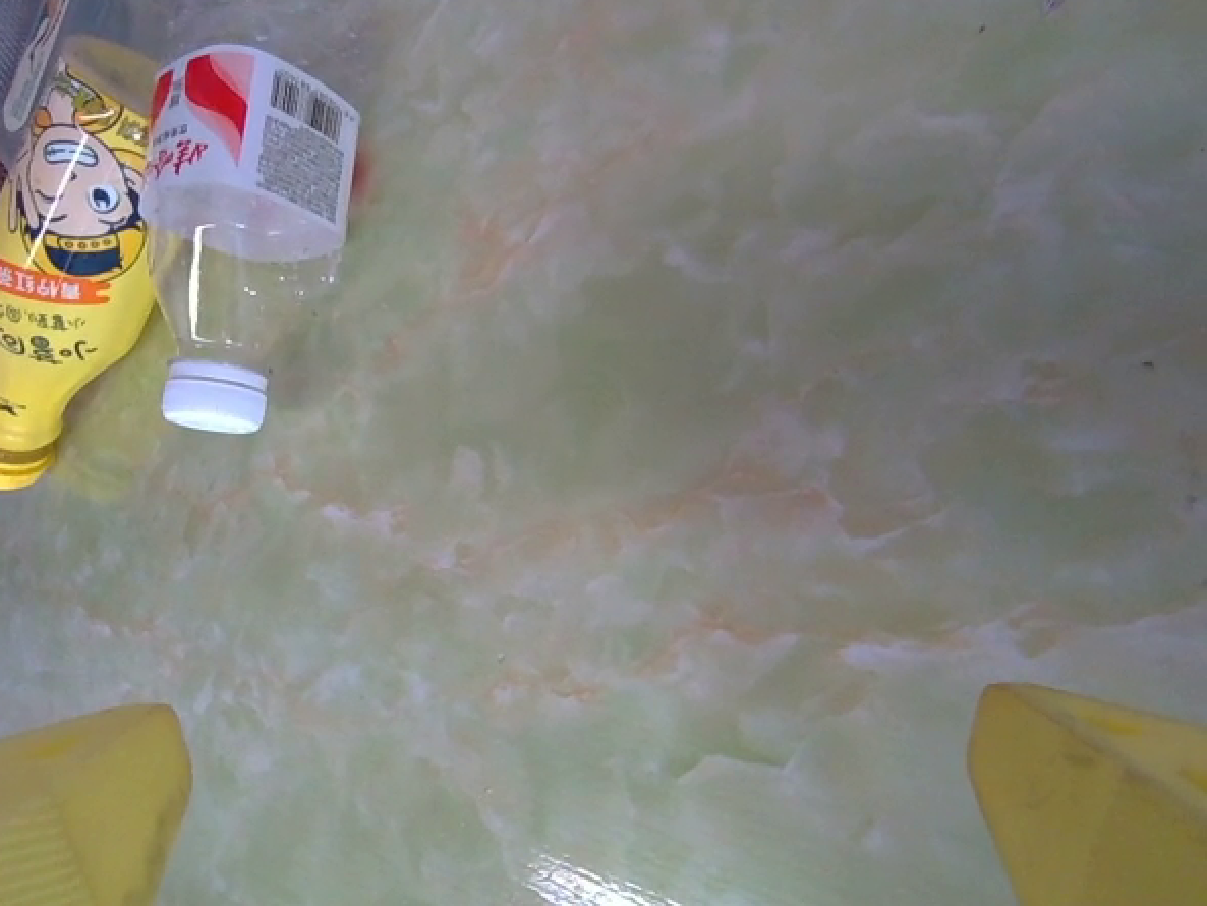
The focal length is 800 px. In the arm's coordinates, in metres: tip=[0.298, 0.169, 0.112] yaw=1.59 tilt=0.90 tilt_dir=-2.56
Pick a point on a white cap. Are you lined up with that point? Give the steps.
White cap: pixel (210, 395)
Spot straight below the gripper: (833, 691)
Gap right in the picture ≈ -0.174 m
Gap up in the picture ≈ 0.092 m
Picture right, in the arm's axes = (cos(yaw), sin(yaw)) = (cos(1.59), sin(1.59)) = (-0.019, 1.000)
Picture up, in the arm's axes = (-sin(yaw), cos(yaw)) = (-1.000, -0.019)
Move = gap right × picture right + gap up × picture up = -0.174 × (-0.019, 1.000) + 0.092 × (-1.000, -0.019) = (-0.089, -0.176) m
New position = tip + move = (0.298, 0.169) + (-0.089, -0.176) = (0.209, -0.007) m
Length of the move = √((-0.089)² + (-0.176)²) = 0.197 m
Lined up (within 0.02 m)? 0.197 ≥ 0.02, so no
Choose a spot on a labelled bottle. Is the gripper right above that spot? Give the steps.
Labelled bottle: pixel (255, 117)
Spot straight below the gripper: (833, 691)
Gap right in the picture ≈ -0.144 m
Gap up in the picture ≈ 0.176 m
Picture right, in the arm's axes = (cos(yaw), sin(yaw)) = (cos(1.59), sin(1.59)) = (-0.019, 1.000)
Picture up, in the arm's axes = (-sin(yaw), cos(yaw)) = (-1.000, -0.019)
Move = gap right × picture right + gap up × picture up = -0.144 × (-0.019, 1.000) + 0.176 × (-1.000, -0.019) = (-0.173, -0.147) m
New position = tip + move = (0.298, 0.169) + (-0.173, -0.147) = (0.125, 0.022) m
Length of the move = √((-0.173)² + (-0.147)²) = 0.227 m
Lined up (within 0.02 m)? 0.227 ≥ 0.02, so no
